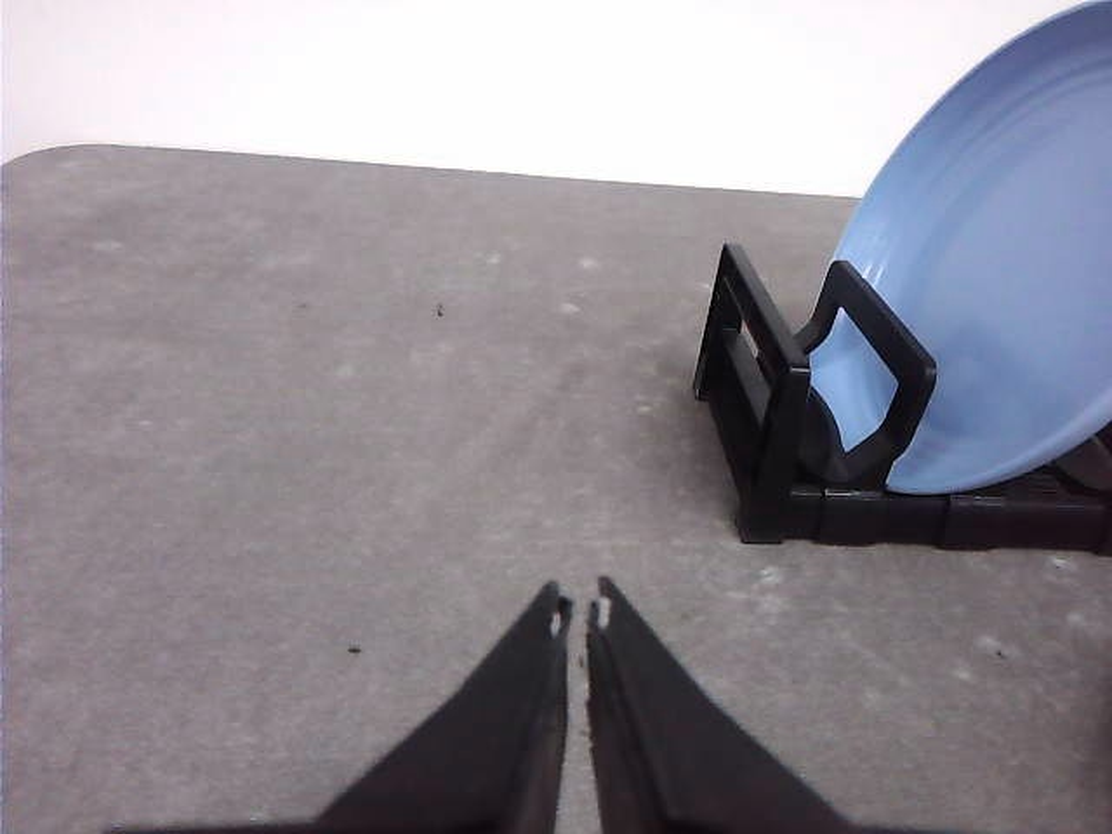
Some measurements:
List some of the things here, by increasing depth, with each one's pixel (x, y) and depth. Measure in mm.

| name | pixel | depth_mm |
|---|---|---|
| black dish rack | [793, 478] | 321 |
| blue plate | [987, 230] | 357 |

